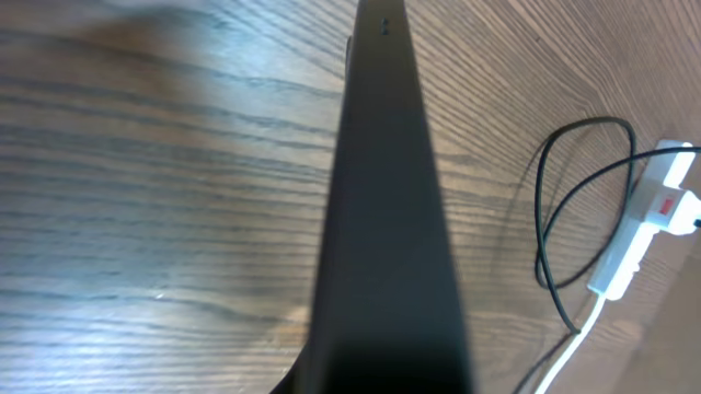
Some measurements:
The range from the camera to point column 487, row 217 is 28.3 centimetres.
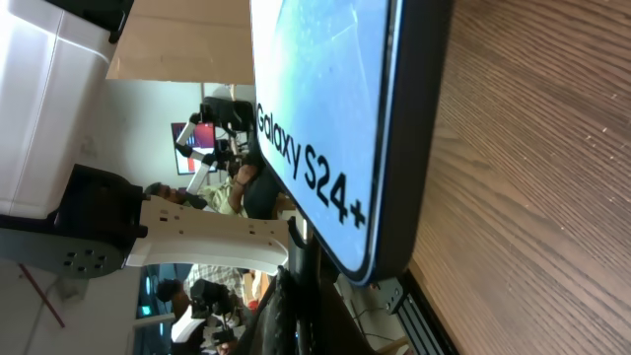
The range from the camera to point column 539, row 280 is 27.3 centimetres.
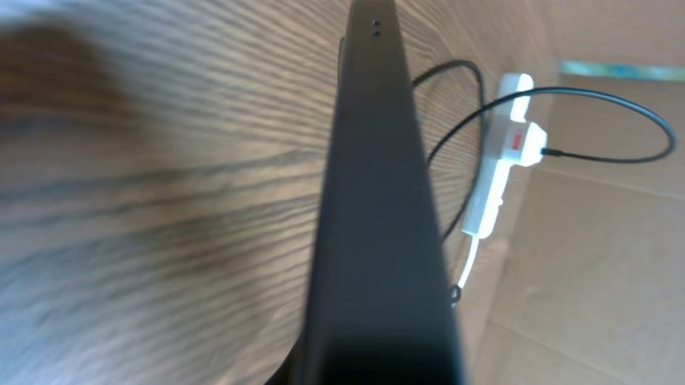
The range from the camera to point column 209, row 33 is 12.5 centimetres.
